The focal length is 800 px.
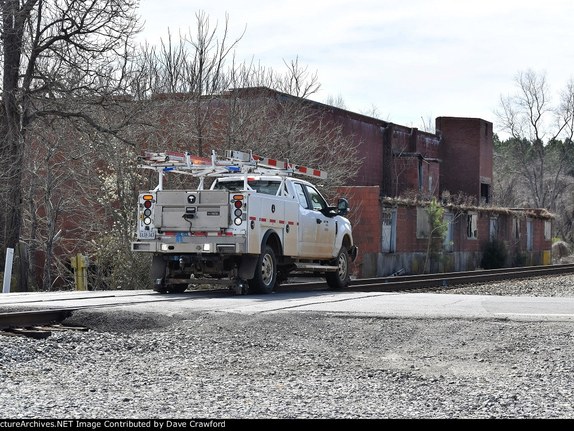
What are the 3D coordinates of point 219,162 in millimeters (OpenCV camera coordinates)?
(-1251, -984, 14812)

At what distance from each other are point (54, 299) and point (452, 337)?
21.4 feet

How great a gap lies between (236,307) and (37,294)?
469 centimetres

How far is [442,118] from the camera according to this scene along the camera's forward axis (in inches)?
2201

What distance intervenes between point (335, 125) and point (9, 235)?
18347 mm

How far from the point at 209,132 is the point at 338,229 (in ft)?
24.5

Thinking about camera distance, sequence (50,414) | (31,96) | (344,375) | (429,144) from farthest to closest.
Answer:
(429,144) > (31,96) > (344,375) > (50,414)

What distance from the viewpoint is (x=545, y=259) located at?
51.8 metres

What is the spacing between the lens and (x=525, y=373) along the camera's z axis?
23.6 feet

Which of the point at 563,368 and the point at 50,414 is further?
the point at 563,368

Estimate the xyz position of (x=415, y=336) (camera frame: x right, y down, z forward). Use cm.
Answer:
(151, 142, 939)

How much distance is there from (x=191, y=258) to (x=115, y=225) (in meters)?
8.54

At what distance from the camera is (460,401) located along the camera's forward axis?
607cm

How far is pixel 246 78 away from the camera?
25969mm

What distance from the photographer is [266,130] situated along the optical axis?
2542 centimetres

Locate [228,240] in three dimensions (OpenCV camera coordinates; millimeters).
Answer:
(-1018, 439, 13773)

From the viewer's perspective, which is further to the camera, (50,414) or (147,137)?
(147,137)

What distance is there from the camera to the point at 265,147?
79.5ft

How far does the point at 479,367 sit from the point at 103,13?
17.9 metres

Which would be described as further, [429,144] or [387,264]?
[429,144]

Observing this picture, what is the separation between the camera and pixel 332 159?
103 ft

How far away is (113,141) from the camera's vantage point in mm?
23203

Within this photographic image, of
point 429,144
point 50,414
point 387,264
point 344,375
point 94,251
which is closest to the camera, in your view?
point 50,414
